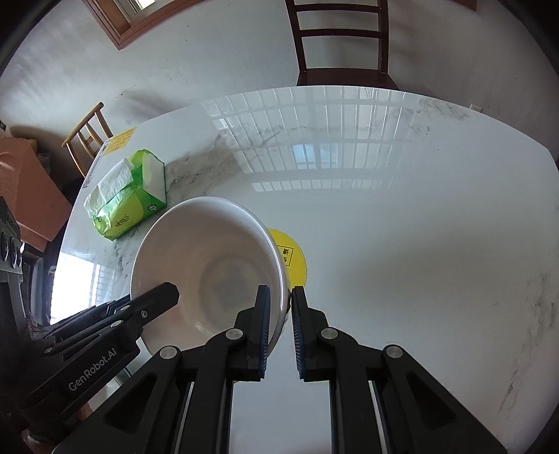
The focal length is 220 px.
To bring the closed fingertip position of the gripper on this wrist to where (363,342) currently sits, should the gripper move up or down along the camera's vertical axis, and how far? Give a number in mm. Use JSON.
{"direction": "down", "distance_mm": 61}

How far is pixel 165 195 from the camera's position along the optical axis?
0.956 feet

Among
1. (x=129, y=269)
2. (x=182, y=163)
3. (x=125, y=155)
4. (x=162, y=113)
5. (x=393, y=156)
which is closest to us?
(x=393, y=156)

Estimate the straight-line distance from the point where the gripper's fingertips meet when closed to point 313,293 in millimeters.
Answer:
80

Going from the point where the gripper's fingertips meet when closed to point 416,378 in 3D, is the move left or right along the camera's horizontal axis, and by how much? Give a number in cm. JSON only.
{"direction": "right", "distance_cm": 4.7}

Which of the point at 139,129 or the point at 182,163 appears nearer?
the point at 182,163

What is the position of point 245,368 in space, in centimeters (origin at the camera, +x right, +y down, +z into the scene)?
(-1.2, 4.7, 6.7)

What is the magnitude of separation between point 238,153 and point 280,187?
3.54 inches

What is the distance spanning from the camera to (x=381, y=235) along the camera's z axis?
20.4 cm

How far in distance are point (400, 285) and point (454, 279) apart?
6.7cm

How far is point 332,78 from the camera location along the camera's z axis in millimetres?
576

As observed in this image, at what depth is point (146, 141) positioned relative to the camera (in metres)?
0.37

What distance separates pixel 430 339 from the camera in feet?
0.51

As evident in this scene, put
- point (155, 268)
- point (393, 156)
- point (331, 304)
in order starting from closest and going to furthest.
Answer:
1. point (155, 268)
2. point (331, 304)
3. point (393, 156)

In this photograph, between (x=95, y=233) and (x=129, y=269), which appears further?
(x=95, y=233)

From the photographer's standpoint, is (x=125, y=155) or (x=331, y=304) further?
(x=125, y=155)

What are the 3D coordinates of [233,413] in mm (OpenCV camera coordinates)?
(-50, 193, 175)

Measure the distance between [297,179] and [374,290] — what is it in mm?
151

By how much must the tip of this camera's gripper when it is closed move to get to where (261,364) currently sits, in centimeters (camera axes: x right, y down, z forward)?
(-0.7, 1.0, -5.9)

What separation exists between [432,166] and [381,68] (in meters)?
0.64

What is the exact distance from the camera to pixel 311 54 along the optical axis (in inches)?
24.69

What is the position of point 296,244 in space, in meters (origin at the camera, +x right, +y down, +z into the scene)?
(0.019, 0.007, 0.220)

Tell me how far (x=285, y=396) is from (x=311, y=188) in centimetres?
22.7

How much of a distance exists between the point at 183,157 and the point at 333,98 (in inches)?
10.38

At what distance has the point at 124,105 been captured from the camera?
83.2 cm

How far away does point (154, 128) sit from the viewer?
38.0cm

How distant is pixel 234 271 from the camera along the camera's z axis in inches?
6.50
